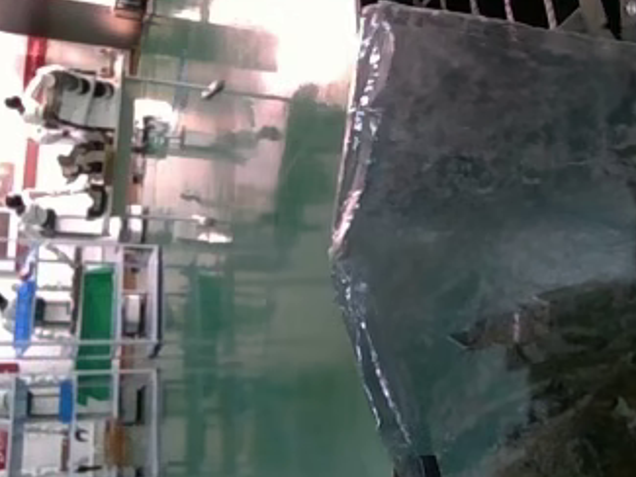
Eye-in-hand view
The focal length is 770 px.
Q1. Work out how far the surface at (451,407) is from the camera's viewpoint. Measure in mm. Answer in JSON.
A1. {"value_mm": 180}

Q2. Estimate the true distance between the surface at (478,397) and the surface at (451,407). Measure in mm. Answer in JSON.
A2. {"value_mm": 7}

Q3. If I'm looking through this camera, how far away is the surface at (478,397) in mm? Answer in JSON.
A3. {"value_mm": 180}

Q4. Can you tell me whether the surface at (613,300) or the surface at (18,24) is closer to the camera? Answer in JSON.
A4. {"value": "surface at (613,300)"}

